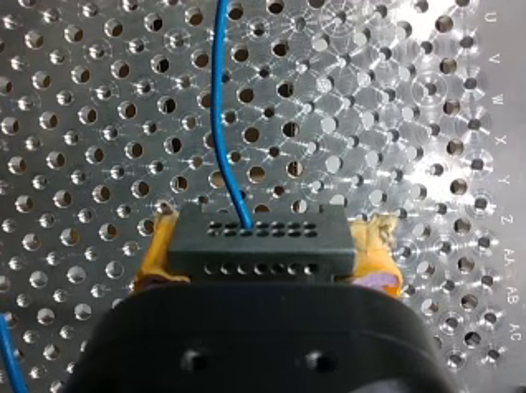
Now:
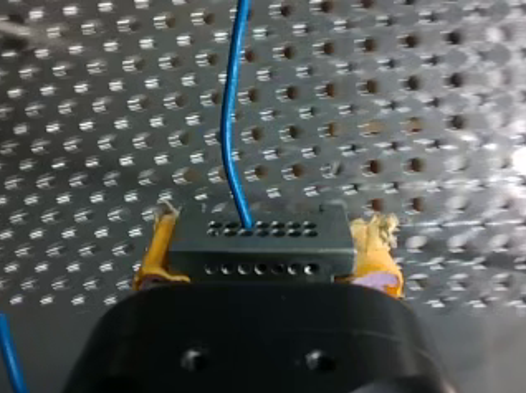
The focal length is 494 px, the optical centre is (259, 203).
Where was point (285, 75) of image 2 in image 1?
[55, 183]
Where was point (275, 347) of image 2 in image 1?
on the gripper
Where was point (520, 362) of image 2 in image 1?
out of view
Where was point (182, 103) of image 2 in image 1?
out of view
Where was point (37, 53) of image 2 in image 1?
out of view
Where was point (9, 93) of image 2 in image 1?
out of view
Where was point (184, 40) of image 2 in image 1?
out of view
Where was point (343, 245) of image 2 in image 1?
on the gripper
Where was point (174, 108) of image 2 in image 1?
out of view
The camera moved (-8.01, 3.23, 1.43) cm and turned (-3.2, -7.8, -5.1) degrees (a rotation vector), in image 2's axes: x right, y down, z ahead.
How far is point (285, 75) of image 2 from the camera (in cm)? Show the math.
Match in image 1: (55, 183)
Lens distortion: small
Without the rotation = (55, 183) rotated by (3.2, 7.8, 5.1) degrees = (133, 142)
Shift in x = 133 - 285 = -152 px
Pixels from centre = 133 - 259 = -126 px
Depth = (focal length * move right - pixels from centre * move ahead) / shift = (494 * (-8.01) - (-126) * 1.43) / (-152) = (-3956.94 - (-180.18)) / (-152) = -3776.76 / (-152) = 24.8 cm
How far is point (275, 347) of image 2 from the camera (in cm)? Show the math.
Match in image 1: it moves with the camera, so can't triangulate
Depth by eye: about 7.3 cm
